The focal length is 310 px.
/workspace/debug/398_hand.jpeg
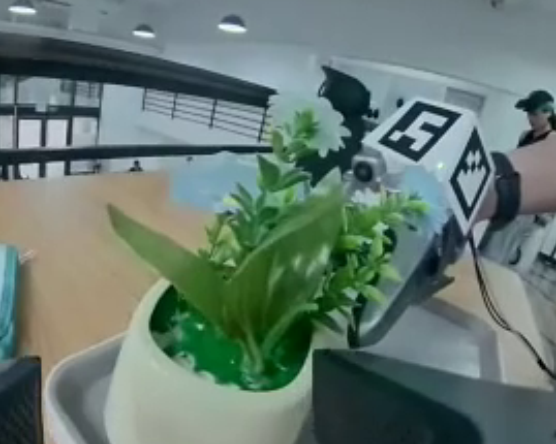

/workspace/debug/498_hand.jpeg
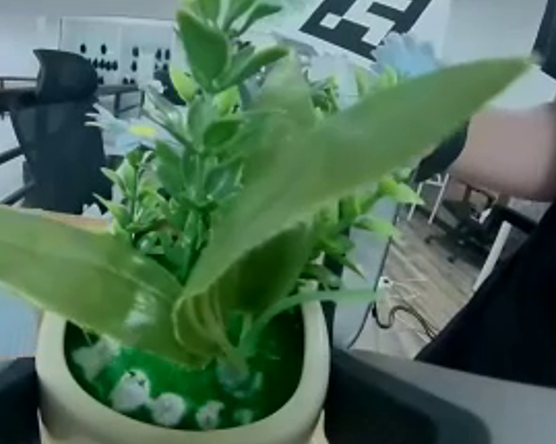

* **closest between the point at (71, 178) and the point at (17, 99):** the point at (17, 99)
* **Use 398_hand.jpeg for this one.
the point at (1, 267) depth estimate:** 8.3 in
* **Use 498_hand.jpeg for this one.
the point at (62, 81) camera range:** 32.5 in
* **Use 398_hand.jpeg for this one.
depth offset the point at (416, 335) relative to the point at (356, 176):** 3.1 in
